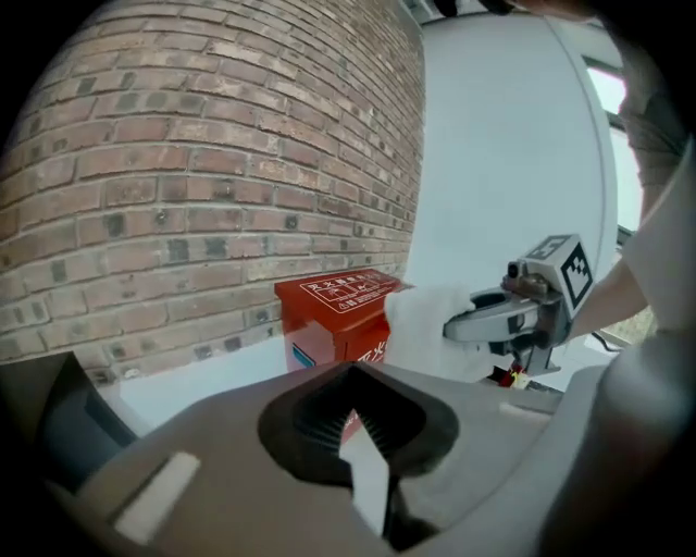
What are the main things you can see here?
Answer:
Brick wall, red box, white cloth, grippers, black-and-white marker
Let me know the depth of the surface at x=201, y=256. (in cm)
Answer:
26.8 cm
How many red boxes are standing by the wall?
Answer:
There is one red box by the wall.
What is the distance between the camera and the box at x=338, y=298? (in cm)
Answer:
32.4 cm
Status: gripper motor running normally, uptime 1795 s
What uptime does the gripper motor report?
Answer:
The gripper motor reports an uptime of 1795 s.
Which is the more distant of the surface at x=345, y=347 and the surface at x=271, y=258?
Answer:
the surface at x=271, y=258
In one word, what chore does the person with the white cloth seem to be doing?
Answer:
Wiping
